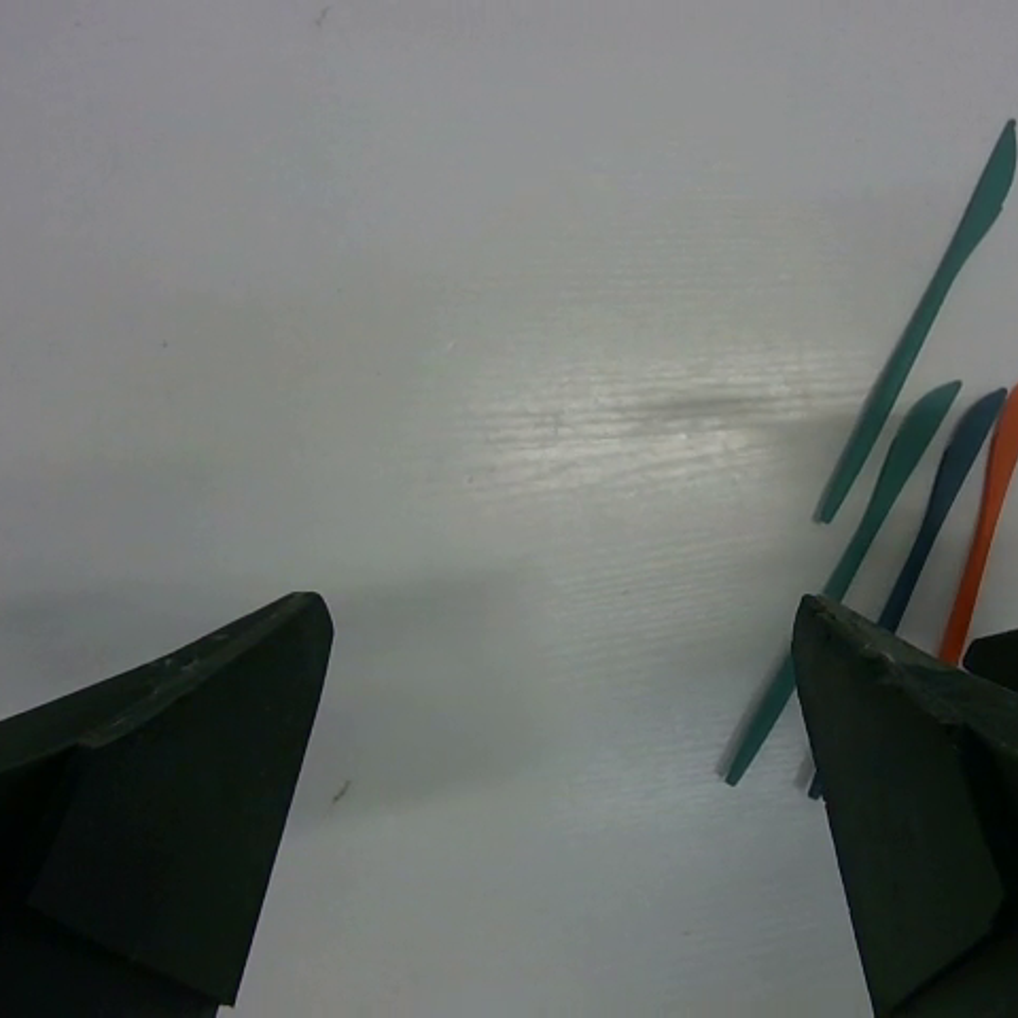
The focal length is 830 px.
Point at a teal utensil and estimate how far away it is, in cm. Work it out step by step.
Pixel: (995, 181)
Edges: (823, 520), (1015, 144)
Size in the image = √((1015 - 823)² + (520 - 144)²) = 422 px
Actual size ≈ 18.0 cm
Distance = focal length × actual size / size in the image = 830 × 18.0 / 422 = 35.4 cm
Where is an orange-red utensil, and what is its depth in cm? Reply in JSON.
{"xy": [1010, 435], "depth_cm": 34.6}
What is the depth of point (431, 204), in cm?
28.9
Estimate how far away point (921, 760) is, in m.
0.09
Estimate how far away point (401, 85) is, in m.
0.28
